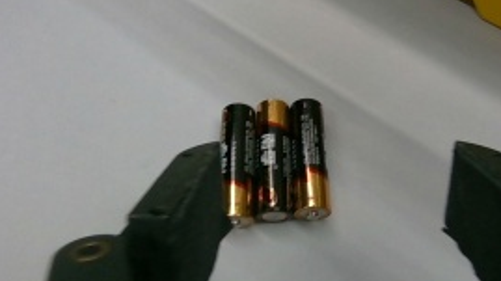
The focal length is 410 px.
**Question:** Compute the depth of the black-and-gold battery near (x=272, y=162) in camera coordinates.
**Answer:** about 15.8 cm

